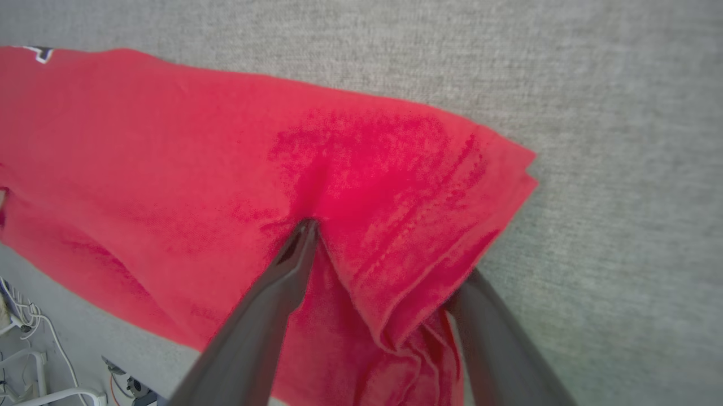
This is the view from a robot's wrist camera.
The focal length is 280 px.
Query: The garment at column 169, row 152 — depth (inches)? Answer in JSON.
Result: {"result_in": 4.8}
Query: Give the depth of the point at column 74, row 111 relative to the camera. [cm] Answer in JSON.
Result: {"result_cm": 13.8}
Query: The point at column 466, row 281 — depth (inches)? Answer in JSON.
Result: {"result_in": 3.1}
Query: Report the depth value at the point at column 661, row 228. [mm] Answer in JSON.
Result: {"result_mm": 69}
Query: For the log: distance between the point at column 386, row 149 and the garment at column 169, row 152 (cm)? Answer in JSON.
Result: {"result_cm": 9.9}
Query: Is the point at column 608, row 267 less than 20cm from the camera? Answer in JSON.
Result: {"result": true}
